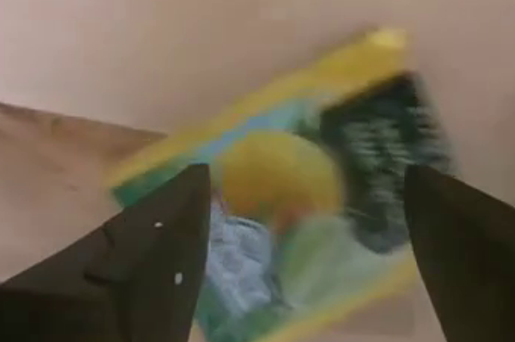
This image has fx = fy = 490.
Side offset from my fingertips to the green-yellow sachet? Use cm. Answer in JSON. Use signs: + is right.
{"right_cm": -0.8}
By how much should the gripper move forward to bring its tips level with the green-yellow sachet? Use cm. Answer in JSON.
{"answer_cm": 0.9}
